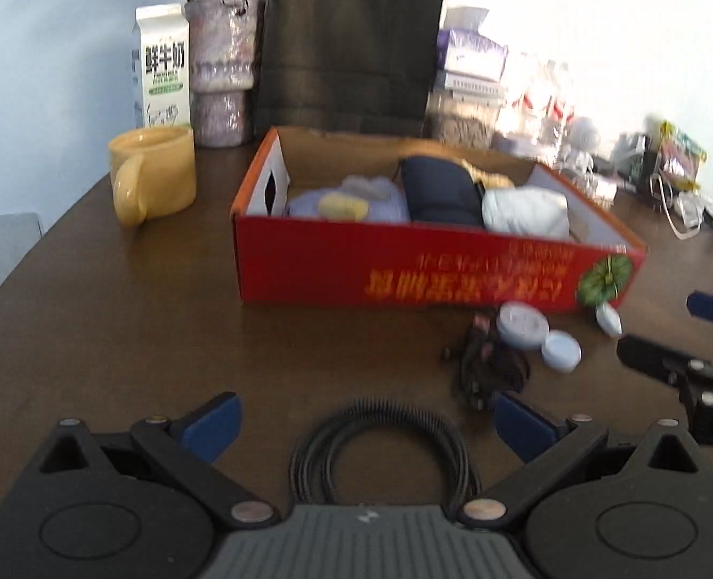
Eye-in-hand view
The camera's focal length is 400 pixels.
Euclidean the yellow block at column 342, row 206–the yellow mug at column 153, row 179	20.1 cm
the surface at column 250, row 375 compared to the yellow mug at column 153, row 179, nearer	the surface at column 250, row 375
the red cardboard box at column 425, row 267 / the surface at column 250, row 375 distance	13.2 cm
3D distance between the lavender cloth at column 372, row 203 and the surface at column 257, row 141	35.1 cm
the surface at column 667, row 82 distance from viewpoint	62.5 cm
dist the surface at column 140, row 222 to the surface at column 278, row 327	19.8 cm
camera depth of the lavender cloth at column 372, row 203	31.3 cm
